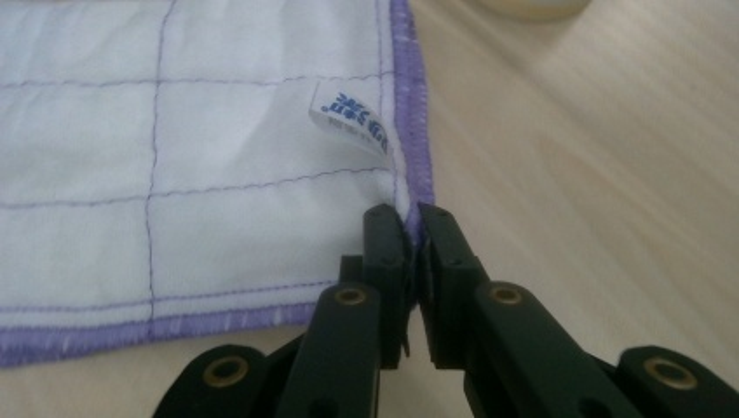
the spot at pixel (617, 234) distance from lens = 135 millimetres.
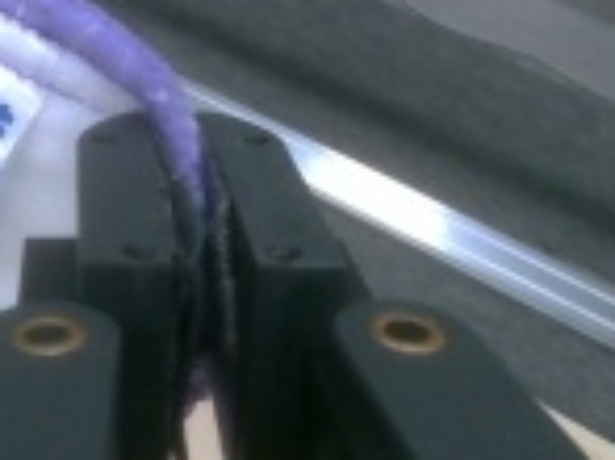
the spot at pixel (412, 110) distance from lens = 1483 millimetres.
